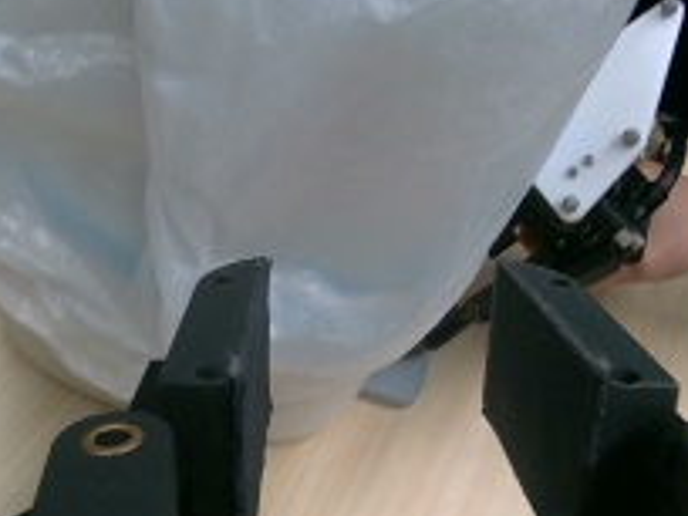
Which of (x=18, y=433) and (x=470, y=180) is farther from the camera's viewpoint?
(x=18, y=433)

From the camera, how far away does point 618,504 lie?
0.077m

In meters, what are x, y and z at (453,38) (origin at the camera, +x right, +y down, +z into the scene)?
(0.023, -0.045, 0.153)

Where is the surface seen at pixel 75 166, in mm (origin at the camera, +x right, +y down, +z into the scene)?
(-68, -23, 184)

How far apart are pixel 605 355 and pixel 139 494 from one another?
49mm

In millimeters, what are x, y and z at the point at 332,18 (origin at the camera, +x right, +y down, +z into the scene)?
(-2, -48, 147)

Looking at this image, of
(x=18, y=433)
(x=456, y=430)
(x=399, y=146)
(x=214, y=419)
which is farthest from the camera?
(x=456, y=430)

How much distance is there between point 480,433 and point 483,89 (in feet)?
0.797

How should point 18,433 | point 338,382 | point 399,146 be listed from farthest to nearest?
point 18,433, point 338,382, point 399,146

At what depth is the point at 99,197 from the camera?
19.2 cm

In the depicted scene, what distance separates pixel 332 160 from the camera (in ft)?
0.565

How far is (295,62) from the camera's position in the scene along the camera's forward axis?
0.152 m

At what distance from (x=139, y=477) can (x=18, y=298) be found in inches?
6.40

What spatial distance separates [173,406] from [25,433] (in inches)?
10.63

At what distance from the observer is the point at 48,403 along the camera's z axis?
0.318 meters

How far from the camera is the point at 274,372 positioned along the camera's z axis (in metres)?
0.221

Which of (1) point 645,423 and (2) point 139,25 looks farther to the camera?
(2) point 139,25

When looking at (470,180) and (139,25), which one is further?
(470,180)

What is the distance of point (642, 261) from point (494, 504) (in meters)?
0.136

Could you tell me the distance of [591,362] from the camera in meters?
0.077

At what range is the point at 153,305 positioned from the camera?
201mm

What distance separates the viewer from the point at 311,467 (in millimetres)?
333
